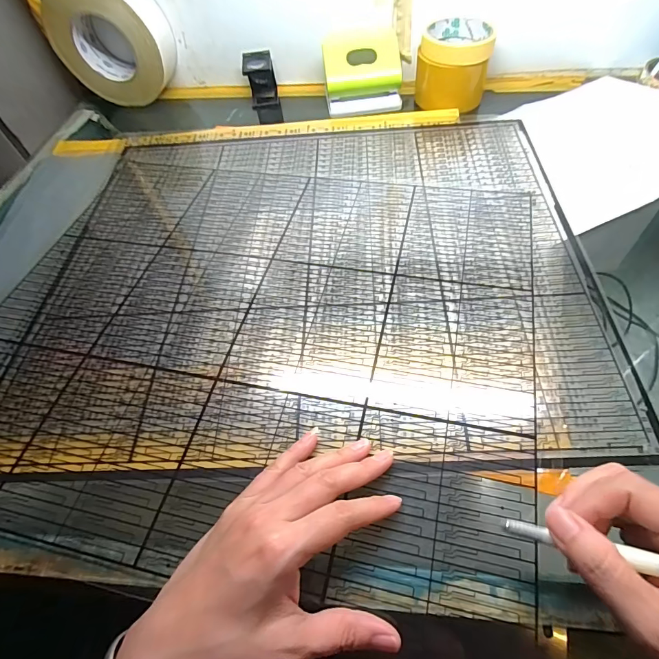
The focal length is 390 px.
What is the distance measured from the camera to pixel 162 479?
0.904ft

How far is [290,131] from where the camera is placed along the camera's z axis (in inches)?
20.88

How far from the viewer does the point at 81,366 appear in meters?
0.341

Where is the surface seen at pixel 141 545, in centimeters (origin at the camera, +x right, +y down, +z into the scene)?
(-12.2, 14.2, 25.4)

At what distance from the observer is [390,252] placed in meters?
0.380

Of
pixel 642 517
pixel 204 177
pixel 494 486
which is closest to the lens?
pixel 642 517

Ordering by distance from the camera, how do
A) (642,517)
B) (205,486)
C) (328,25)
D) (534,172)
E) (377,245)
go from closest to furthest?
(642,517) < (205,486) < (377,245) < (534,172) < (328,25)

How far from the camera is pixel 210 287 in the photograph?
378mm

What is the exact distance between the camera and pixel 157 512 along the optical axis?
0.864 ft

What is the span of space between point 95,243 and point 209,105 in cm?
34.8

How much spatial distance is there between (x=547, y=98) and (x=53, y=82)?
87.0 cm

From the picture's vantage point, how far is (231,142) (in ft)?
1.747

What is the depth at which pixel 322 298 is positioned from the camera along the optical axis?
1.159 feet

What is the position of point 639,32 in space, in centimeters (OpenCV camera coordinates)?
(40.6, -38.6, 50.0)

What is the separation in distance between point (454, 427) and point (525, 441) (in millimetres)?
49

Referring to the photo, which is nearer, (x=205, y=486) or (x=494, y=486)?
(x=494, y=486)

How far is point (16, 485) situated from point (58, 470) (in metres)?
0.030

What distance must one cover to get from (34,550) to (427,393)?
0.289 metres

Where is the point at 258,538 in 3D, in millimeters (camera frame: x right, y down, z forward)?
(-37, 112, 202)

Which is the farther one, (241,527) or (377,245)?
(377,245)

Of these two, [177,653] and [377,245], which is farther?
[377,245]

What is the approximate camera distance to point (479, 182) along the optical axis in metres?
0.429

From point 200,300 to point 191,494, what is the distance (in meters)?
0.176
